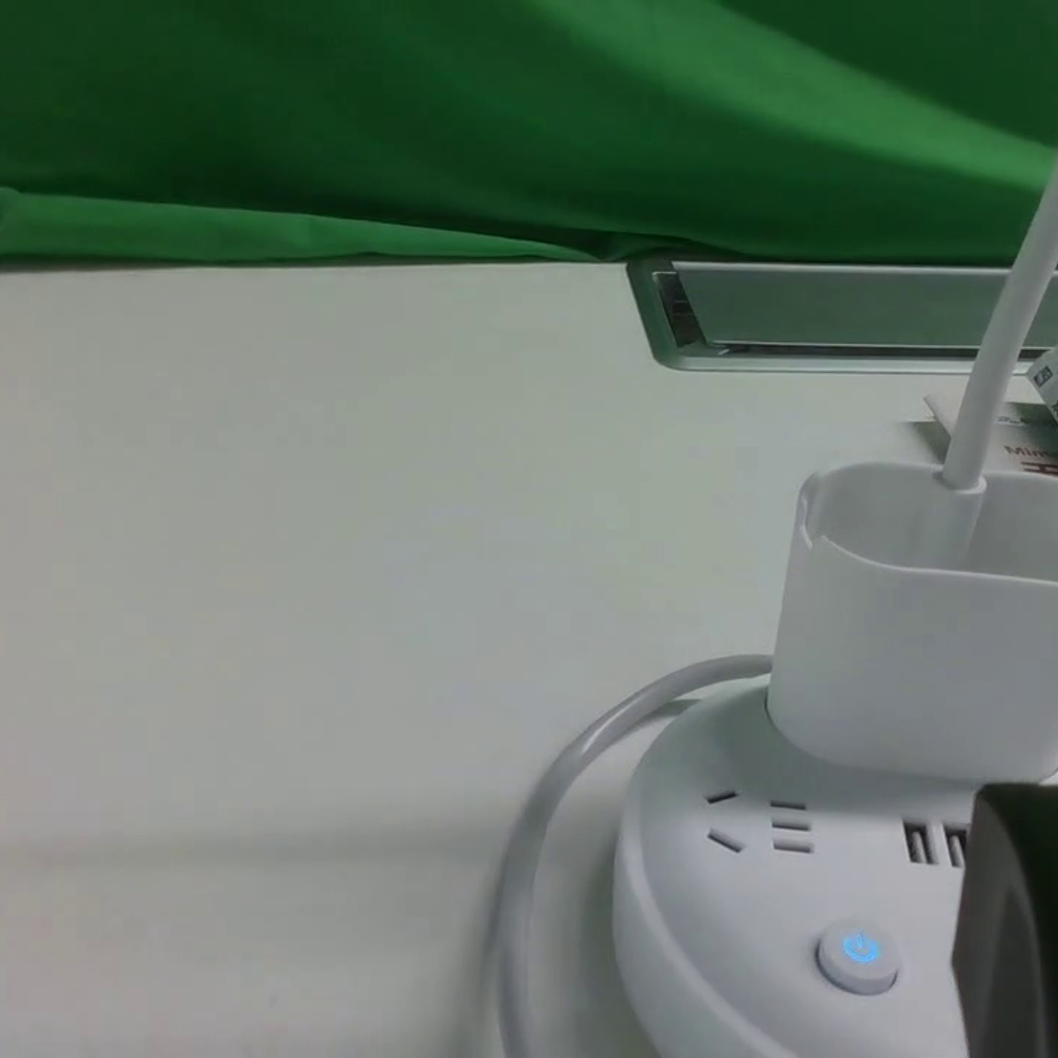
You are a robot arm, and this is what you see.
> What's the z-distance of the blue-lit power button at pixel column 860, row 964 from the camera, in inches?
10 in.
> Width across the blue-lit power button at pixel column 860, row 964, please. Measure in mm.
16 mm.
